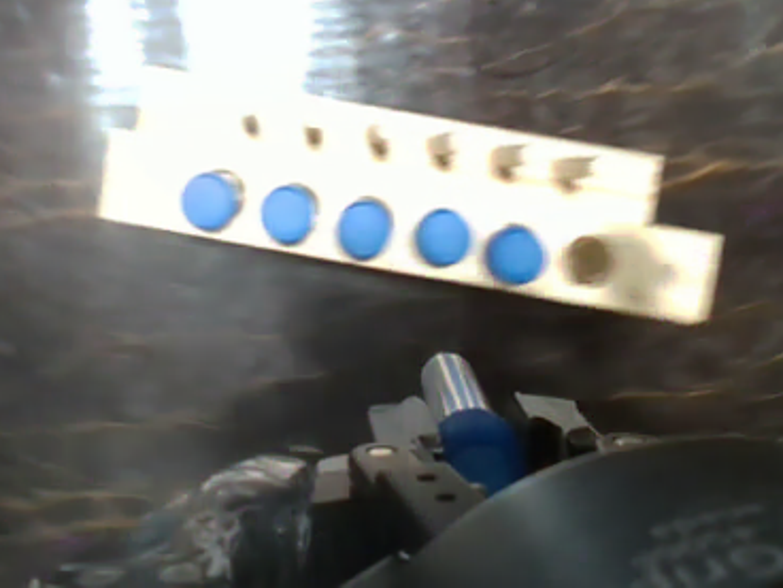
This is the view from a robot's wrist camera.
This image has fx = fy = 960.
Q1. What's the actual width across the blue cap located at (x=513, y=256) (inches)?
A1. 0.8

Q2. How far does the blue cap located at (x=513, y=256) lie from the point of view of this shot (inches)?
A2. 13.8

